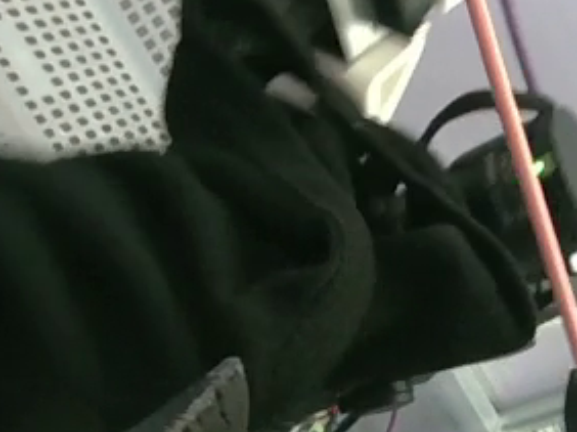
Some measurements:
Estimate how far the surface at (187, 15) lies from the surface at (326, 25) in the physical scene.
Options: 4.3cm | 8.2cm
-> 4.3cm
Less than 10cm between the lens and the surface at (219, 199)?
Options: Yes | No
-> No
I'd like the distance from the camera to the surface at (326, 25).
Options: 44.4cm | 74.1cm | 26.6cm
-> 26.6cm
